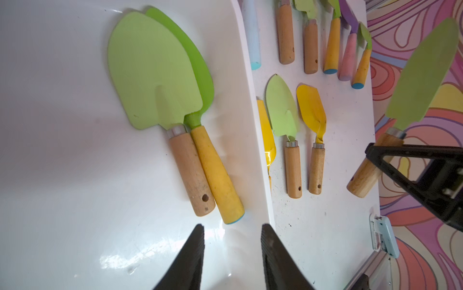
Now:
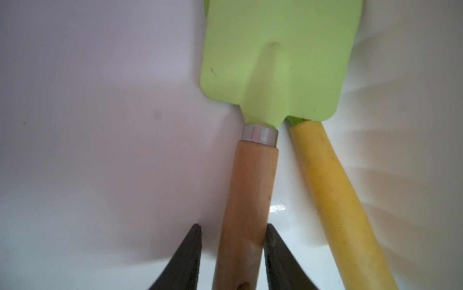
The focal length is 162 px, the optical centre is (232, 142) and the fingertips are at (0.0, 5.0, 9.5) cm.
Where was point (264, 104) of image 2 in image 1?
[170, 116]
